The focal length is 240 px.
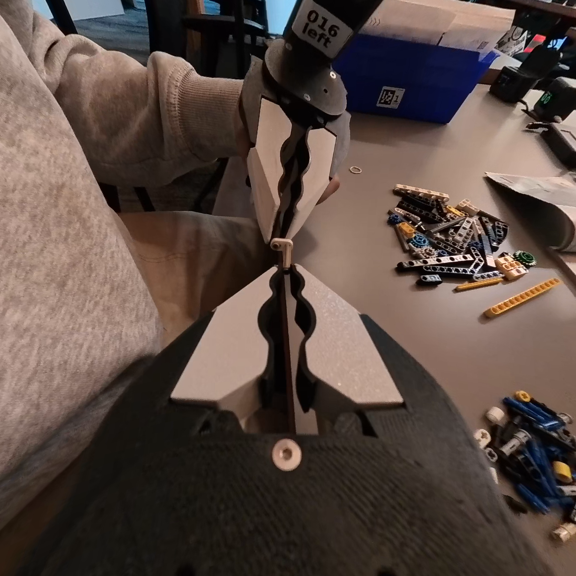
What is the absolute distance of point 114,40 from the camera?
2.569 m

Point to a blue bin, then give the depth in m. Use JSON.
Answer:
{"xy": [414, 81], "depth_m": 0.409}

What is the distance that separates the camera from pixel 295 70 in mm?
183

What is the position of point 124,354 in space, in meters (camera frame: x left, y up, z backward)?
(0.100, -0.041, -0.147)

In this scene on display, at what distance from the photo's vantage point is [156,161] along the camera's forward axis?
10.91 inches

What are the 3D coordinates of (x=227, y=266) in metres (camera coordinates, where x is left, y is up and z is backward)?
(0.064, 0.023, -0.259)

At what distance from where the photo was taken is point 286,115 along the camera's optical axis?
17.6cm

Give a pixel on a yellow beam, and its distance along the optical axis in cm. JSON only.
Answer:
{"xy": [522, 298], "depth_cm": 23.1}

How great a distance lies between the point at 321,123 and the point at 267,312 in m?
0.170

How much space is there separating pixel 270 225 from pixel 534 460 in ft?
0.757

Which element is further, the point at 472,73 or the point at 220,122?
the point at 472,73

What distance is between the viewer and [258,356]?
7.6cm

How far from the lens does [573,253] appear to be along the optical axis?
279 mm

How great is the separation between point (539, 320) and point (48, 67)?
501mm

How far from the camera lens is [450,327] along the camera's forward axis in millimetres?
212

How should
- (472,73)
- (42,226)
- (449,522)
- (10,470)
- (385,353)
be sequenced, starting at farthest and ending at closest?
(472,73) → (42,226) → (10,470) → (385,353) → (449,522)

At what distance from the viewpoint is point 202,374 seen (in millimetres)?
71

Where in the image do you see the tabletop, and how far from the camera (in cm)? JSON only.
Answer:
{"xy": [405, 148], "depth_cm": 39.5}

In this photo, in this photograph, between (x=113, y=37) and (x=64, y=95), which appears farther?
(x=113, y=37)

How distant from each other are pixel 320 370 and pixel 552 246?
1.259ft
